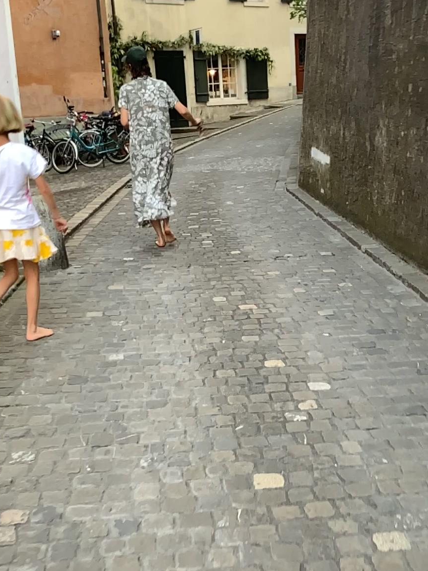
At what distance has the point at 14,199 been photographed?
4.10 metres

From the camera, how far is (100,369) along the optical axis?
382 cm

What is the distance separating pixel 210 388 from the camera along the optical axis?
3576 millimetres

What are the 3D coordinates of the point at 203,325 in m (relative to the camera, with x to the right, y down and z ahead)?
(-0.06, 0.22, 4.43)

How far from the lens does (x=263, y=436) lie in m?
3.10

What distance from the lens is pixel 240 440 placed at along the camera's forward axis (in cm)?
307

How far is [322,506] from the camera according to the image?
2581mm

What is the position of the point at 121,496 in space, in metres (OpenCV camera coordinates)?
(-0.31, 0.72, 2.69)

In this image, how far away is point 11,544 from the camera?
243 cm

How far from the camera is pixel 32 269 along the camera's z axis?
4192 millimetres

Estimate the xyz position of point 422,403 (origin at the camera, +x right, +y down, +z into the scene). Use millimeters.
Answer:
(887, 501, 3366)

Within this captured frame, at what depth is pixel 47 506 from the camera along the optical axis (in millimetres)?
2630
